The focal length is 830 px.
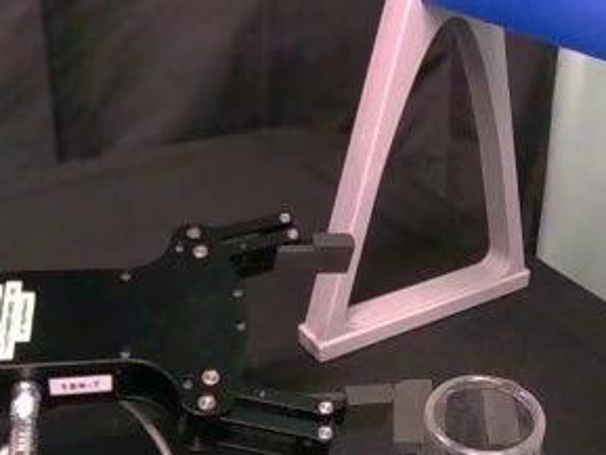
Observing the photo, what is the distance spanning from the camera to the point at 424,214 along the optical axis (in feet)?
2.21

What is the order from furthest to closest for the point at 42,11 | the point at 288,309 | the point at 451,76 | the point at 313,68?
the point at 451,76
the point at 313,68
the point at 42,11
the point at 288,309

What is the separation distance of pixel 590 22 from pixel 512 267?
258 millimetres

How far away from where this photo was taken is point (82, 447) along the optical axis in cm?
43.7

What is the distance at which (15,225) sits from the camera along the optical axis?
2.149 feet

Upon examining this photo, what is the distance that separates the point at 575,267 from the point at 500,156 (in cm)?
55.0

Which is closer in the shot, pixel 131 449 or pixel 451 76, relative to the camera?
pixel 131 449

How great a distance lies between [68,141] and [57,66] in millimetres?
71

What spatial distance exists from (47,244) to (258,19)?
280mm

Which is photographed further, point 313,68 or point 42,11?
point 313,68

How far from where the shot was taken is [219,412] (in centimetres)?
30.2

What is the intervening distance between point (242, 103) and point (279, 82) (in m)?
0.04

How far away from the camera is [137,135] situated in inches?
30.40

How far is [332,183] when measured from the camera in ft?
2.37

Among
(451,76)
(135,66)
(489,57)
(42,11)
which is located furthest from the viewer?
(451,76)

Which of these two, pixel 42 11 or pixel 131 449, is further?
pixel 42 11

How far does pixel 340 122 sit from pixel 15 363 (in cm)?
58.7

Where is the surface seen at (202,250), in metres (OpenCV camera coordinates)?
(-0.041, 0.009, 0.351)

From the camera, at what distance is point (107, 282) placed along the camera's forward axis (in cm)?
33.2

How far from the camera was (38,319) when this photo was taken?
1.027 feet

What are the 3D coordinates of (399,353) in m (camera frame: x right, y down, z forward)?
(0.059, 0.075, 0.508)

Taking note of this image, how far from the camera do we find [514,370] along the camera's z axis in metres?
0.49

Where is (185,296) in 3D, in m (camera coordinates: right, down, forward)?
(-0.045, 0.026, 0.334)
